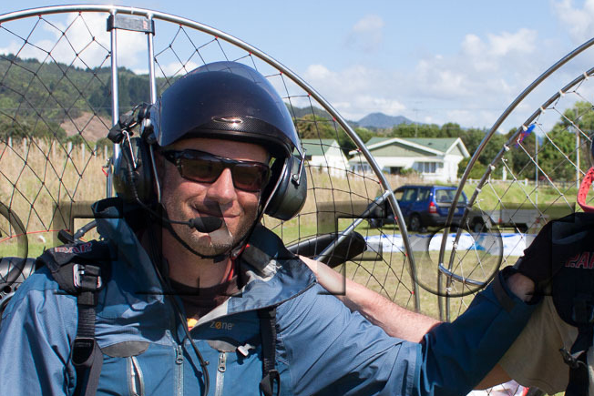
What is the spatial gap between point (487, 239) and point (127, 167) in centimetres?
164

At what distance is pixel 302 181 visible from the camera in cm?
247

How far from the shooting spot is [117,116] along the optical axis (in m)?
3.05

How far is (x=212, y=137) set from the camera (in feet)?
7.24

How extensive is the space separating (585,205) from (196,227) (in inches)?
49.9

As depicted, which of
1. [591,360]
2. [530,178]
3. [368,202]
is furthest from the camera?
[530,178]

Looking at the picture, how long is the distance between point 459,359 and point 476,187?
1.01 metres

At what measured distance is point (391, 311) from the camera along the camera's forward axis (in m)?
2.75

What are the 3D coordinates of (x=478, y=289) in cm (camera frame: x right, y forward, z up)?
(60, 256, -30)

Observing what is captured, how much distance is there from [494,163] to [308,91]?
82 centimetres

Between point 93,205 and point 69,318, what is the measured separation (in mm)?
474

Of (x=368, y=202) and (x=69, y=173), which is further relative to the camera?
(x=69, y=173)

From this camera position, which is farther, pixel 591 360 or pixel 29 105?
pixel 29 105

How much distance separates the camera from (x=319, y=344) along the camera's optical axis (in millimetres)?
2389

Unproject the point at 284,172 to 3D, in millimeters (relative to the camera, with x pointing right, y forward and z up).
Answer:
(-31, 2341, 72)

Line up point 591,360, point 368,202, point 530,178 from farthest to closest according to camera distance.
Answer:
point 530,178 → point 368,202 → point 591,360

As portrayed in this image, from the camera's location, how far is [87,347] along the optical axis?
6.77 ft

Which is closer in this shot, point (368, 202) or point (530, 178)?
point (368, 202)

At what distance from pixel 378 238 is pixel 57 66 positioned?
1.51 m

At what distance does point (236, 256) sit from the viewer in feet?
7.82

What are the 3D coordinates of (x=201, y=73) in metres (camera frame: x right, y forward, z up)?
(-0.26, 2.28, 0.34)

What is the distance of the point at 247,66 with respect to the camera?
2499 mm

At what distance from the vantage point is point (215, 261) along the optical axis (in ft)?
7.60
